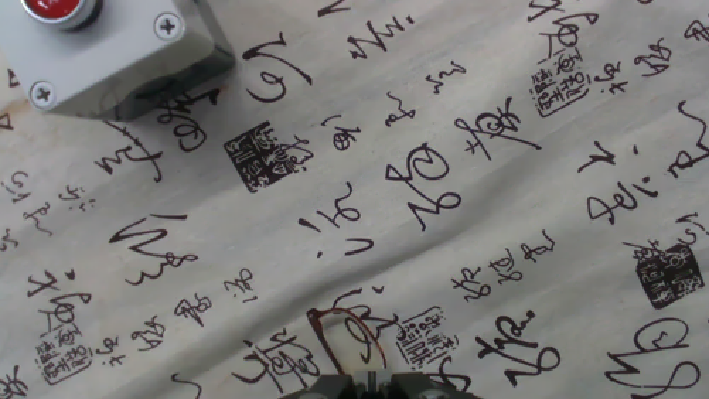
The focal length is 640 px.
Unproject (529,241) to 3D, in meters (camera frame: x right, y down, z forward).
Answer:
(0.095, 0.023, 0.343)

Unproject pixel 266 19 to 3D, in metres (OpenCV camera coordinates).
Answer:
(-0.047, -0.096, 0.345)

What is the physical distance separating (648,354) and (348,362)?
0.543ft

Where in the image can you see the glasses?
(341, 328)

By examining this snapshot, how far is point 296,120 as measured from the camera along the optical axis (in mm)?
348

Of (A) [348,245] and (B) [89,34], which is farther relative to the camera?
(A) [348,245]

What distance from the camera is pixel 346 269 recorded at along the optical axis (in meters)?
0.350

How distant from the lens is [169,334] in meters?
0.360

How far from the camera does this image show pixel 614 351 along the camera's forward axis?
34.6cm

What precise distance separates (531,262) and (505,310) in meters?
0.030

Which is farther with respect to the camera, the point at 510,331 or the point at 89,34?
the point at 510,331

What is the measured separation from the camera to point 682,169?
33.7 cm

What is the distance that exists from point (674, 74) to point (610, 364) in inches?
6.31

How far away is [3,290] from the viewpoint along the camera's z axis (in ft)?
1.197

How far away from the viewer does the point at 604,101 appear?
337 millimetres

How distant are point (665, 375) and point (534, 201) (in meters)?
0.122

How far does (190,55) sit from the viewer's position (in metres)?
0.293
